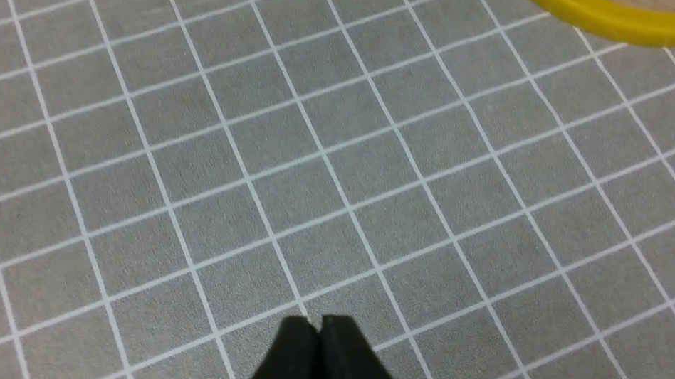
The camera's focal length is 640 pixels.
In this image, the depth of point [175, 328] is roughly 0.327 metres.
In camera coordinates, point [436, 92] has a depth of 0.402 metres.
Seen from the camera, point [190, 73] lies at a depth of 0.389 metres.
With point [64, 321] set to zero depth, point [108, 104] sits at 0.053 metres.
From where the picture was taken, point [30, 247] is about 0.335 metres away.
The estimated depth of point [362, 303] from the camera is 0.344 metres.
